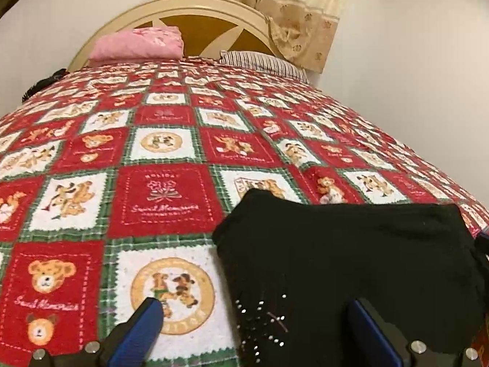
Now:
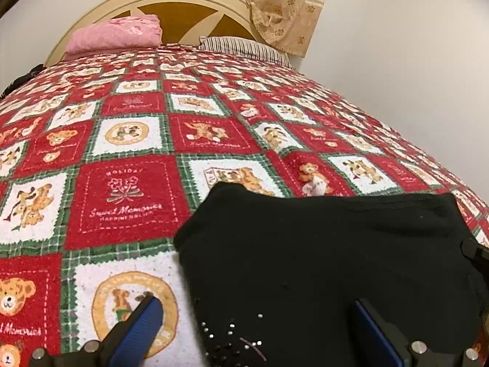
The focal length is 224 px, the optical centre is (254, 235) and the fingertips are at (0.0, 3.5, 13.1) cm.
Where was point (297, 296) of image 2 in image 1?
[318, 285]
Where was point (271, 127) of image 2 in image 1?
[292, 143]
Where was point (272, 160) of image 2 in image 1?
[294, 174]
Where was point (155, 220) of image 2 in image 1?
[193, 218]
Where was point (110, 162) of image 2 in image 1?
[148, 166]
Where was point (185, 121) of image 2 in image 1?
[214, 135]
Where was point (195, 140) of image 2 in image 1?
[225, 153]
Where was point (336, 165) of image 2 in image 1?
[351, 179]
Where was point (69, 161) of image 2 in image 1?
[107, 163]
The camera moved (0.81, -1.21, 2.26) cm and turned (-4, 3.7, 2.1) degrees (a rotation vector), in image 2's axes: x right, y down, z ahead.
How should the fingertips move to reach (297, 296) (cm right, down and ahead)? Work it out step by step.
Same point in image 1: (318, 285)
Lens distortion: small
With the camera's turn undone = (318, 285) rotated by (4, -3.7, -2.1) degrees = (303, 266)
Disparity in y = 266 − 296 = -30 px
Pixels from centre = 266 − 235 = 31 px
Depth = (focal length × move down − pixels from centre × move ahead) / disparity = (224 × (-1.21) − 31 × 2.26) / (-30) = (-271.04 − 70.06) / (-30) = -341.1 / (-30) = 11.4 cm
Right of the camera ≈ 2.3 cm
Down from the camera ≈ 3.3 cm
From the fingertips = (right, down, depth) − fingertips = (2.3, 3.3, 11.4) − (0.0, 3.5, 13.1) = (2.3, -0.2, -1.7) cm
Between the fingers? maybe
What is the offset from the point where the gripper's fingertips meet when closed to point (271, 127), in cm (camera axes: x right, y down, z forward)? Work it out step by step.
Same point in image 1: (292, 143)
Lens distortion: small
With the camera's turn undone = (292, 143) rotated by (4, -3.7, -2.1) degrees = (274, 124)
Disparity in x = 274 − 271 = 3 px, too small to triangulate
Depth ≈ 29.1 cm
Right of the camera ≈ 2.5 cm
Down from the camera ≈ -15.3 cm
From the fingertips = (right, down, depth) − fingertips = (2.5, -15.3, 29.1) − (0.0, 3.5, 13.1) = (2.5, -18.8, 16.0) cm
Between the fingers? no
